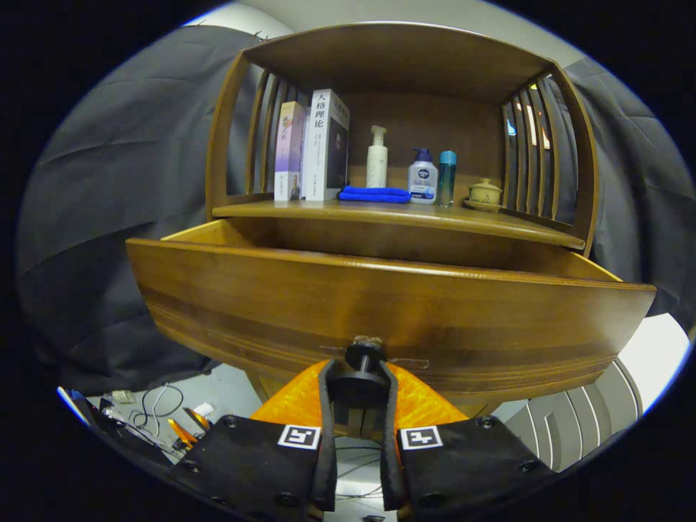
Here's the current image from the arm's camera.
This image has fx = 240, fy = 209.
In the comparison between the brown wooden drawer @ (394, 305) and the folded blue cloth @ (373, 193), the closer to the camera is the brown wooden drawer.
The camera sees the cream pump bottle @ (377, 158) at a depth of 46cm.
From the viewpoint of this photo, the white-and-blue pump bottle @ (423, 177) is 44cm away.
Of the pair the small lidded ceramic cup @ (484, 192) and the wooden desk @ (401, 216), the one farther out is the small lidded ceramic cup.
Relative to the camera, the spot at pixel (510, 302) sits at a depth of 12cm.
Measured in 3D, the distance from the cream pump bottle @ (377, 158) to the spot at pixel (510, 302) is 44cm.
